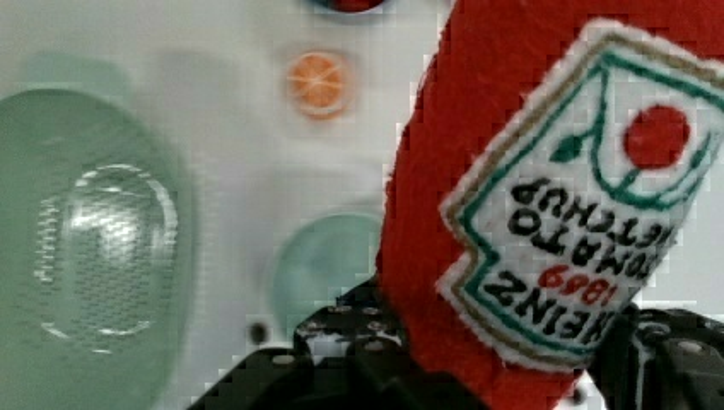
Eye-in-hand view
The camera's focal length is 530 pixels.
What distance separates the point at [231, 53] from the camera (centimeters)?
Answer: It's about 46.1 centimeters away.
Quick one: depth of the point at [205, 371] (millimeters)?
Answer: Somewhere near 449 millimeters.
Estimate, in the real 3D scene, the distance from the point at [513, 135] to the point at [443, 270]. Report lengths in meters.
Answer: I'd say 0.034 meters.
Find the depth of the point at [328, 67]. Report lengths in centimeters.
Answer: 45.8 centimeters or so.
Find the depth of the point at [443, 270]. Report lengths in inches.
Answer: Maybe 4.5 inches.
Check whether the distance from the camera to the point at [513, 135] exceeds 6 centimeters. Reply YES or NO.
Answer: YES.
